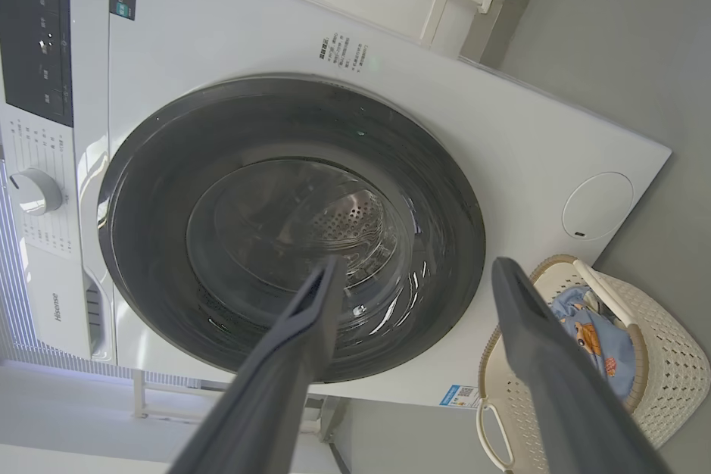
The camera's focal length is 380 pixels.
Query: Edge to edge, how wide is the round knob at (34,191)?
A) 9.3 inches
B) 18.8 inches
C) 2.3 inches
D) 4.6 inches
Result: C
